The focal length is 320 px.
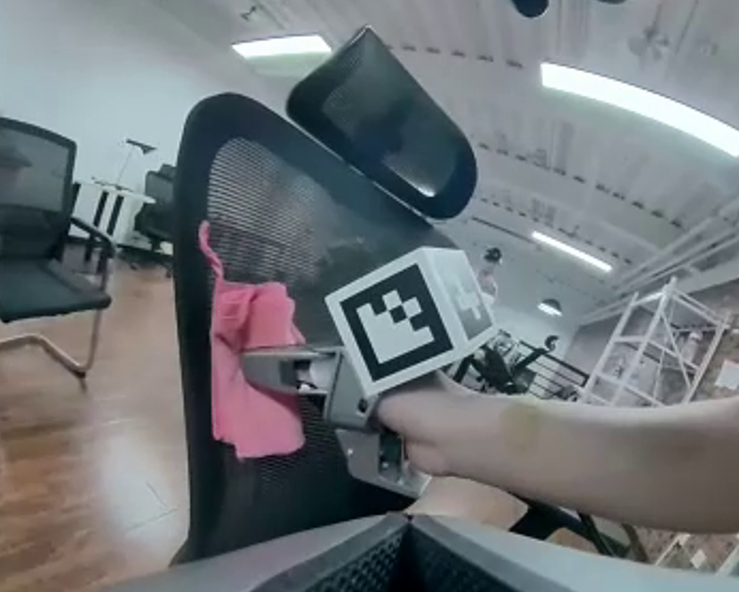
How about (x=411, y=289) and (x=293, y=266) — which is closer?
(x=411, y=289)

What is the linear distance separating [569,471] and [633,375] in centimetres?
279.3

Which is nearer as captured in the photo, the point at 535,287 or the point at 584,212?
the point at 584,212

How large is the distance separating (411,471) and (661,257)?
4061 mm

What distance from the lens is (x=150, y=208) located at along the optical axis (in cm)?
321.6

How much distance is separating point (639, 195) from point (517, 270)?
2.060 meters

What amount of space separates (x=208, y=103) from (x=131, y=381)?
149.7cm

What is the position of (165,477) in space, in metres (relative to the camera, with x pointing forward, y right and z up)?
(0.882, -0.700, -0.568)

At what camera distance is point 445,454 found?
0.179 metres

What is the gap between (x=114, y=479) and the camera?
0.766 meters

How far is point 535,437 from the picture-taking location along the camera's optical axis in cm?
16.2

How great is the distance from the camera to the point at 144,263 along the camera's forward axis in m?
3.249

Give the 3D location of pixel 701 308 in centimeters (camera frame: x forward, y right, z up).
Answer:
(177.7, 253.4, 3.7)

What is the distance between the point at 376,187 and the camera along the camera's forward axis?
0.462 m

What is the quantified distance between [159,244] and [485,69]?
362.7 cm

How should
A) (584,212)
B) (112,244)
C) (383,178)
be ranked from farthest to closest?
1. (584,212)
2. (112,244)
3. (383,178)

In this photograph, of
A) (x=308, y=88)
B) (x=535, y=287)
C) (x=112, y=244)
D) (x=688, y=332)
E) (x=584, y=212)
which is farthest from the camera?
(x=535, y=287)

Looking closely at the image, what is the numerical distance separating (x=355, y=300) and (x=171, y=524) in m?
1.021

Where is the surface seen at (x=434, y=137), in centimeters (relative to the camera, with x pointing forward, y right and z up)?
(48.0, 9.4, 24.4)

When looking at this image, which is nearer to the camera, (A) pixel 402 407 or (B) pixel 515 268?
(A) pixel 402 407

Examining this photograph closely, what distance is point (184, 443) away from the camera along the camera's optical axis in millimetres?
1080

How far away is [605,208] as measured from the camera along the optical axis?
3.073 metres

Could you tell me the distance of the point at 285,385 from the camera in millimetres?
230
